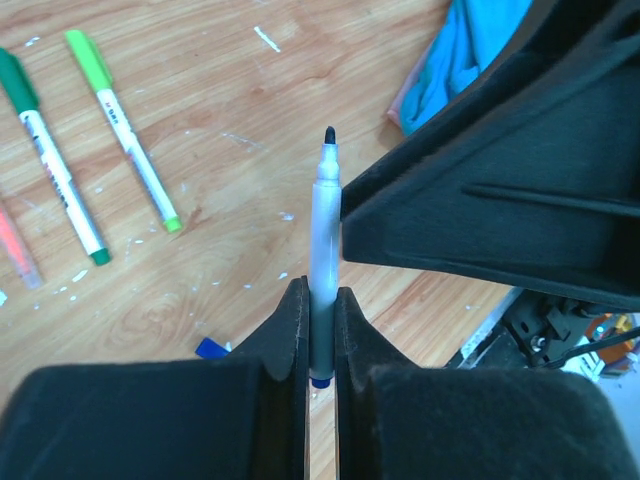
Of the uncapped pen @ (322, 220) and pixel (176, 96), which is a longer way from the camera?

Pixel (176, 96).

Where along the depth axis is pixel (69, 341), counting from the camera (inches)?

About 8.8 in.

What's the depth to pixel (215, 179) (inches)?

About 10.7 in.

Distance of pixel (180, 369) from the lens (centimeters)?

About 3.4 cm.

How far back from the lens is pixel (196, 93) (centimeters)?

About 27.8 cm.

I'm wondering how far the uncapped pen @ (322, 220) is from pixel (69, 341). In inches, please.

About 7.5 in.

